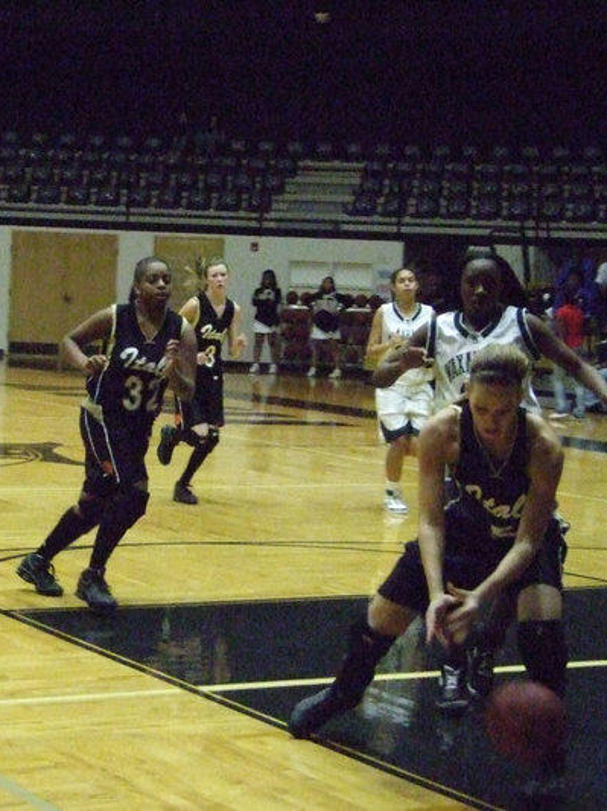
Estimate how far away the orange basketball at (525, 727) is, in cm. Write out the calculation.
Edges: (525, 681), (525, 764)
Actual size ≈ 24.3 cm
Size in the image = 764 - 681 = 83 px
Focal length ≈ 1630 px
Depth = focal length · actual size / size in the image = 1630 · 24.3 / 83 = 477.2 cm
